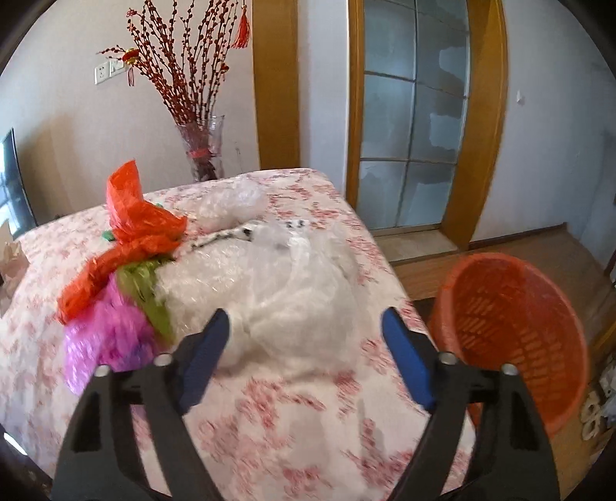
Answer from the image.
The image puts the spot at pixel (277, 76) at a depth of 67 centimeters.
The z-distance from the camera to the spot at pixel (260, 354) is 17 centimeters.
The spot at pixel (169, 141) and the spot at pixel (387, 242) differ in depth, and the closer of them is the spot at pixel (169, 141).
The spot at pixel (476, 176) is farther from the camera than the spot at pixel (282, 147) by 35 centimeters.
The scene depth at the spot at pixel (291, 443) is 12 centimeters.
